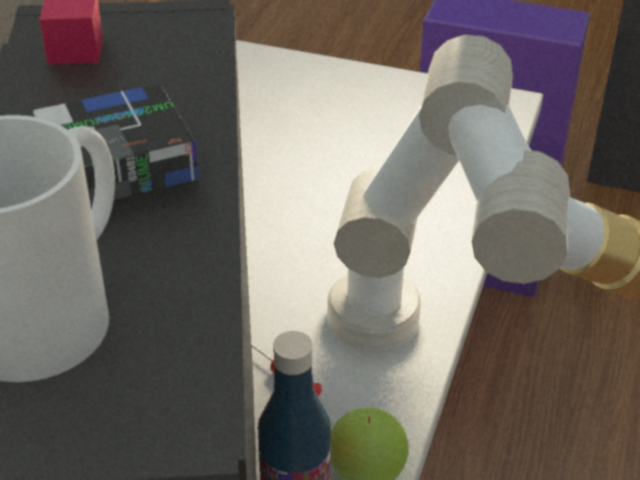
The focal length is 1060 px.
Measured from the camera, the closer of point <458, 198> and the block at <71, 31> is the block at <71, 31>.
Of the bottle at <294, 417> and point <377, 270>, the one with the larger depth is point <377, 270>.
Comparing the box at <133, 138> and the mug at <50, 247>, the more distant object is the box.
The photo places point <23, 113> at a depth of 706mm.
